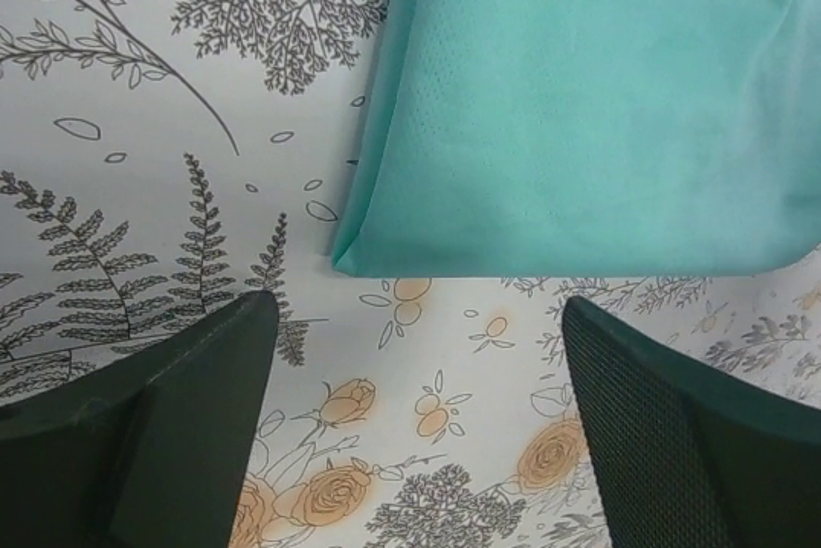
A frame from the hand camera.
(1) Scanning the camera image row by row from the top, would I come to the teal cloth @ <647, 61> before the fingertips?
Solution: yes
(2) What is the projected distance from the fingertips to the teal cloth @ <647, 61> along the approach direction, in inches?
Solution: 2.5
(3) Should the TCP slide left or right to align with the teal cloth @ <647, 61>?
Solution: right
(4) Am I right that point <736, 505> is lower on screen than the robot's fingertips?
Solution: yes
